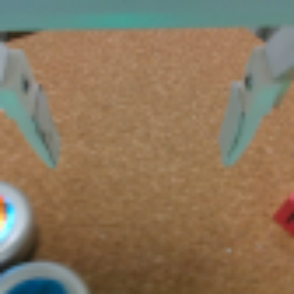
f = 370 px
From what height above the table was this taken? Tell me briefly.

The lens's height over the table is 27.2 cm.

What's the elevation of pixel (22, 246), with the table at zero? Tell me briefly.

Pixel (22, 246) is 3.0 cm above the table.

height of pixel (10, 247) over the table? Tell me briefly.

Measured up from the table, pixel (10, 247) is at 3.5 cm.

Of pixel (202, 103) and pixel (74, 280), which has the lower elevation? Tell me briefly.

The one that's lower is pixel (202, 103).

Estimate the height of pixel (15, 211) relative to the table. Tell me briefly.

Measured up from the table, pixel (15, 211) is at 3.9 cm.

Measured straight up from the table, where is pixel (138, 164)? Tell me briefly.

Relative to the table, the height of pixel (138, 164) is 0.0 cm.

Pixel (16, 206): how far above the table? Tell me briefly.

Relative to the table, the height of pixel (16, 206) is 3.9 cm.

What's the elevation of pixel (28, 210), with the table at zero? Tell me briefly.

Measured up from the table, pixel (28, 210) is at 3.6 cm.

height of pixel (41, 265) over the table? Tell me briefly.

Pixel (41, 265) is 3.7 cm above the table.

